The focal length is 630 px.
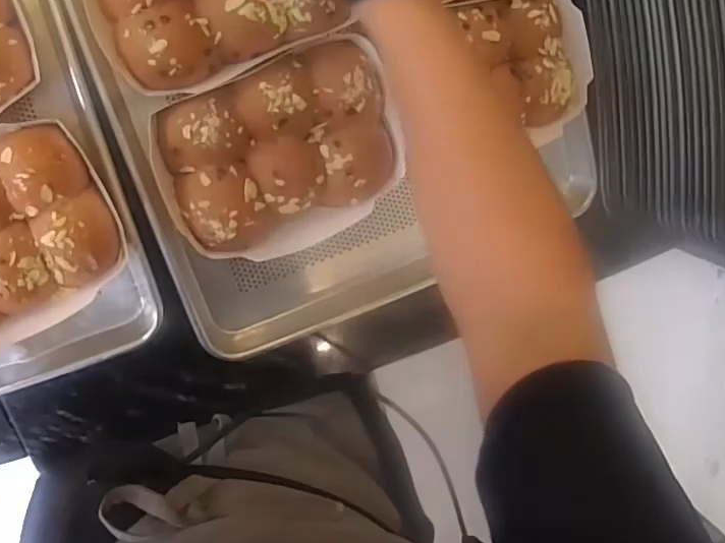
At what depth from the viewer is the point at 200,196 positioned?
16.86 inches

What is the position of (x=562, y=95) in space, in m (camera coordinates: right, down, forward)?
(0.177, -0.149, 0.506)

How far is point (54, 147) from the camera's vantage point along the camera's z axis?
377 millimetres

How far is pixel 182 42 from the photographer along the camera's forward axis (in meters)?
0.38

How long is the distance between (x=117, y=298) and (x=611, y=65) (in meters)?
0.48

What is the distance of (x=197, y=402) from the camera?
0.53 meters

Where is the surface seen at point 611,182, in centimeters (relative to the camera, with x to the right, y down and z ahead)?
(24.4, -8.4, 56.7)

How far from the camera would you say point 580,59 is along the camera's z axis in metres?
0.50

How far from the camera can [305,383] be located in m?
0.57

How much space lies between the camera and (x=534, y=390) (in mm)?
313

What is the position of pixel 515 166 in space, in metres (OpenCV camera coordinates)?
(0.084, -0.056, 0.330)

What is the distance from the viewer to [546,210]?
0.34 meters

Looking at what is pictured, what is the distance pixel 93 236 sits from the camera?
0.40 meters
